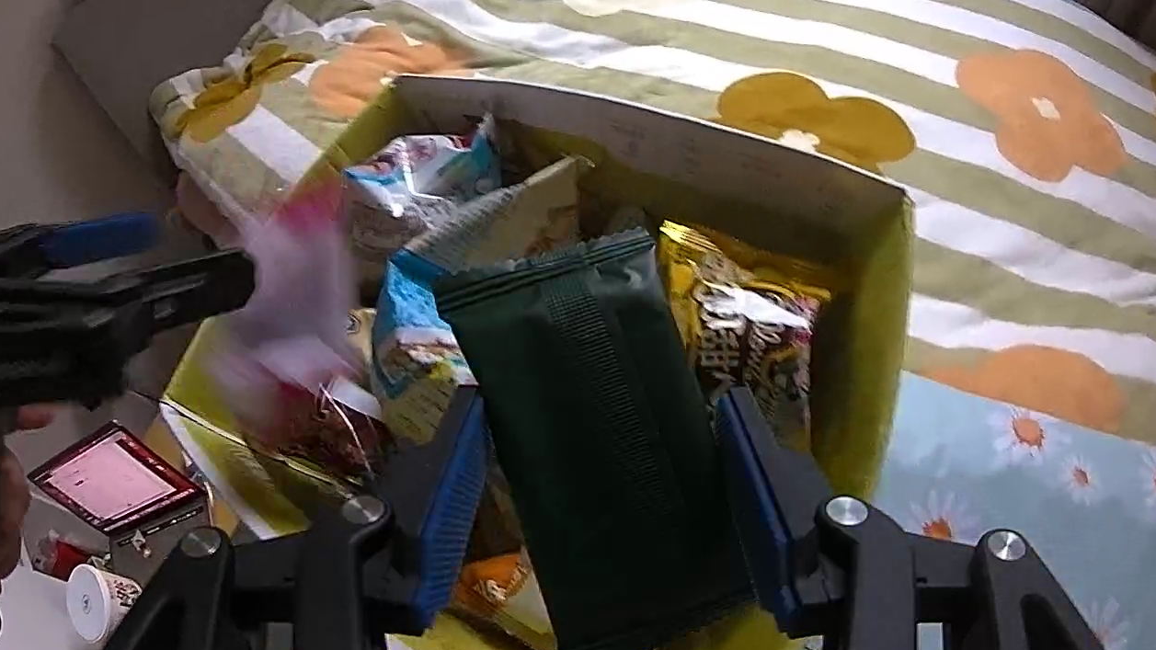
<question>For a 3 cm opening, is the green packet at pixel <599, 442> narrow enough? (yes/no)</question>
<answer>no</answer>
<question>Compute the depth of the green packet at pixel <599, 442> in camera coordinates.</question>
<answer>10.9 cm</answer>
